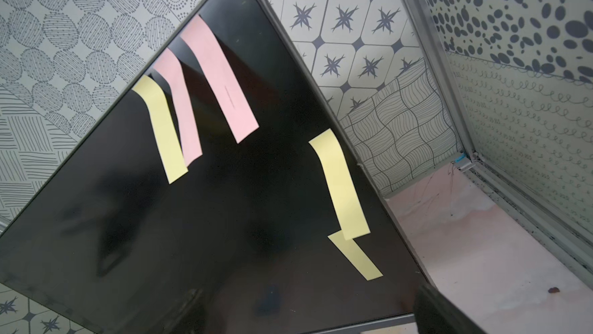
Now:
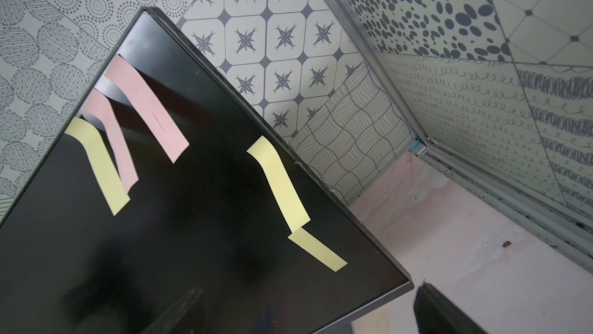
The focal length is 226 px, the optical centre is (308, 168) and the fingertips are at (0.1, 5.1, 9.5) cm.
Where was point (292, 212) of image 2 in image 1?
[350, 218]
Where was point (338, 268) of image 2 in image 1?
[372, 278]
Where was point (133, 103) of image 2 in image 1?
[205, 71]
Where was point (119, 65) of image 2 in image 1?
[197, 28]
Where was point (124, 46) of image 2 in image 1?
[206, 7]
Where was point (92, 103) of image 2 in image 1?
[163, 63]
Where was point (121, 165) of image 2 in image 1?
[184, 134]
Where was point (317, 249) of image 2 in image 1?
[356, 255]
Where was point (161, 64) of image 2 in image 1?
[242, 34]
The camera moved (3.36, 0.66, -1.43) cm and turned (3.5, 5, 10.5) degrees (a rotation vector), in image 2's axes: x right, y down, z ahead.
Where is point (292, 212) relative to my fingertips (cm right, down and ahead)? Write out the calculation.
Match in image 1: (350, 218)
Lens distortion: small
Corrected for the turn = (350, 218) rotated by (-3.5, -5, -10.5) degrees = (340, 225)
Shift in x = 340 - 292 = 48 px
Pixels from centre = 340 - 308 = 32 px
Depth = (focal length * move right - pixels from centre * move ahead) / shift = (226 * 3.36 - 32 * (-1.43)) / 48 = (759.36 - (-45.76)) / 48 = 805.12 / 48 = 16.8 cm
Right of the camera: about -1.2 cm
Down from the camera: about 3.1 cm
Offset = (right, down, depth) - fingertips = (-1.2, 3.1, 16.8) - (0.1, 5.1, 9.5) = (-1.3, -2.0, 7.3) cm
Would the fingertips close on that exact spot? no
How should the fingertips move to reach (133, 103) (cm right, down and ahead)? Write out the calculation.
Match in image 1: (205, 71)
Lens distortion: small
Corrected for the turn = (205, 71) rotated by (-3.5, -5, -10.5) degrees = (167, 105)
Shift in x = 167 - 133 = 34 px
Pixels from centre = 167 - 308 = -141 px
Depth = (focal length * move right - pixels from centre * move ahead) / shift = (226 * 3.36 - (-141) * (-1.43)) / 34 = (759.36 - 201.63) / 34 = 557.73 / 34 = 16.4 cm
Right of the camera: about -12.7 cm
Down from the camera: about -4.4 cm
Offset = (right, down, depth) - fingertips = (-12.7, -4.4, 16.4) - (0.1, 5.1, 9.5) = (-12.8, -9.5, 6.9) cm
Would the fingertips close on that exact spot? no
